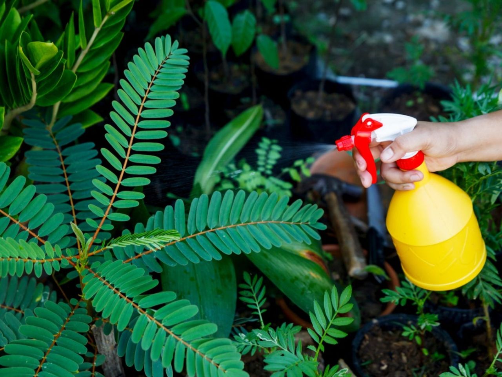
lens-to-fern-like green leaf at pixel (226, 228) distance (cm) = 90
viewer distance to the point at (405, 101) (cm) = 178
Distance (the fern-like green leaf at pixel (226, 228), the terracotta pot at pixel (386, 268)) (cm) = 43
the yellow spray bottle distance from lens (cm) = 88
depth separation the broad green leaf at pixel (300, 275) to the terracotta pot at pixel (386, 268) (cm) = 22
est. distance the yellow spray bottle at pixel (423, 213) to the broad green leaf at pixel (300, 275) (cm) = 21
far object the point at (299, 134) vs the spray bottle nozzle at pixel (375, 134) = point at (299, 134)
